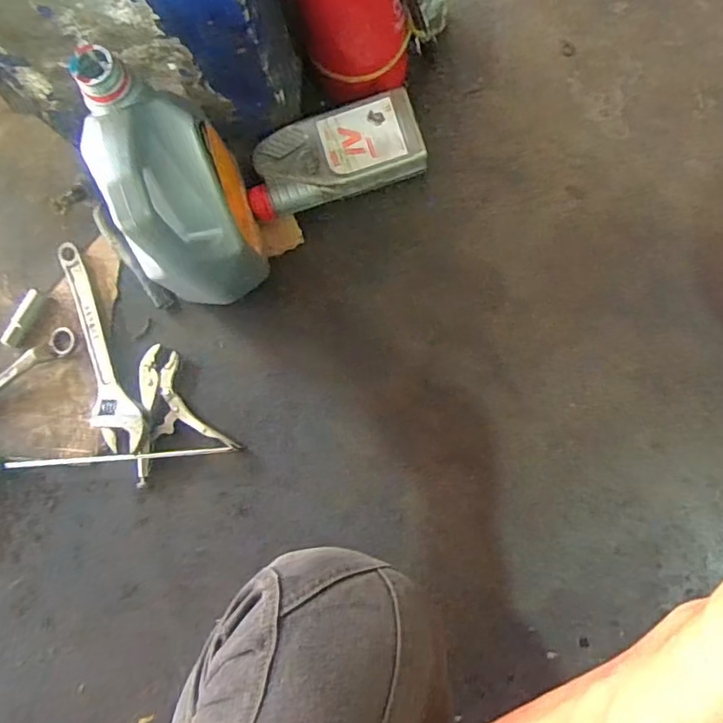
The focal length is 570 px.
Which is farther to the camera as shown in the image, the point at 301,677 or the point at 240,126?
the point at 240,126

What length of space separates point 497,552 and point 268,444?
31.6 cm

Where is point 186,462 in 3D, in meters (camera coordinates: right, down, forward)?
(-0.223, 0.129, 0.745)

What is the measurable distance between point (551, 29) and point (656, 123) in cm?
19.4

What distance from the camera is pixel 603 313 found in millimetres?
720

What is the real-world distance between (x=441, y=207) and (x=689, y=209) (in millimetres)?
327

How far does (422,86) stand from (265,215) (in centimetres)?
27.9

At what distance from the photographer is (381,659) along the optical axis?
309 mm

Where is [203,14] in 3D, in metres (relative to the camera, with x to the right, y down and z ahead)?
(-0.147, -0.325, 0.534)

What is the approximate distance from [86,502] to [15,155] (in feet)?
1.555

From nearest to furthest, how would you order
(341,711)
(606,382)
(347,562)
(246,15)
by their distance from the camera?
1. (341,711)
2. (347,562)
3. (246,15)
4. (606,382)

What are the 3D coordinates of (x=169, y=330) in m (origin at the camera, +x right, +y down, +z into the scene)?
(-0.252, -0.042, 0.765)

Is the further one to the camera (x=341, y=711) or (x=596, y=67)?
(x=596, y=67)

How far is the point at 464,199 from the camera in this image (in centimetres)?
75.1

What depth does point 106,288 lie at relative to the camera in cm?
76.6

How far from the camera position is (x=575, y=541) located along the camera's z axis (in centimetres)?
69.4

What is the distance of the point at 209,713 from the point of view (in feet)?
1.092

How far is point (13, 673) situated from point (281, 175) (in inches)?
28.79

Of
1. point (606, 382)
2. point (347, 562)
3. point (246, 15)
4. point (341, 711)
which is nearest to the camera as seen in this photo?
point (341, 711)

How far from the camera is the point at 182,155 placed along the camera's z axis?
1.852ft

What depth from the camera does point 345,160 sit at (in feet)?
2.332

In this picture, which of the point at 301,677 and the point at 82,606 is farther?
the point at 82,606

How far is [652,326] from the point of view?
28.16 inches
